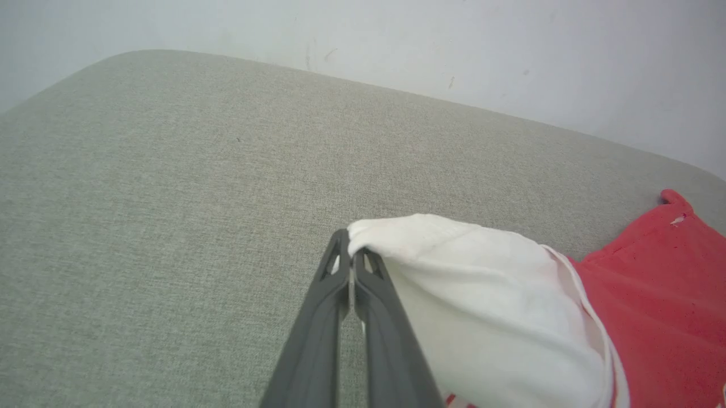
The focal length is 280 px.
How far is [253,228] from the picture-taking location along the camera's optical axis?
6.78 inches

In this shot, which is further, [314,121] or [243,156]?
[314,121]

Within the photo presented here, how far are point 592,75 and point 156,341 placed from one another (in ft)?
2.33

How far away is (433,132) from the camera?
11.32 inches

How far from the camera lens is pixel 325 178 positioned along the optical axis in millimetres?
213

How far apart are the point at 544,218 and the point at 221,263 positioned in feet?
0.76

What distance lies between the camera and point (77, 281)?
13.5 centimetres

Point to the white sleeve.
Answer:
(482,301)

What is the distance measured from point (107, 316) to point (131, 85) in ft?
0.83

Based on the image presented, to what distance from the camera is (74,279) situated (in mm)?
136

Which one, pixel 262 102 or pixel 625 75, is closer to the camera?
pixel 262 102

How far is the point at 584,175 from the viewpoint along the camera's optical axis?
0.875 ft

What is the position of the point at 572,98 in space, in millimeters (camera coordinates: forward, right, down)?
(532, 414, -191)

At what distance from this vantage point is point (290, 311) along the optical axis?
143mm

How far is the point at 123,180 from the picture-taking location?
0.18 metres

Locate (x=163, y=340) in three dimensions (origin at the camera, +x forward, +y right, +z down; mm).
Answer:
(125, -91, 67)

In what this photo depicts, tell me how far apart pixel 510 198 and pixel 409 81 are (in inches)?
14.27
